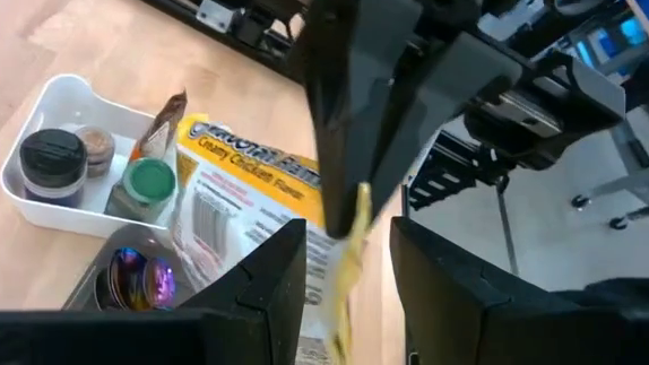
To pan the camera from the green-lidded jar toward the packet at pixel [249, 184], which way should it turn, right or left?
right

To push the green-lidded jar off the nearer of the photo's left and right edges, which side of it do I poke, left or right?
right

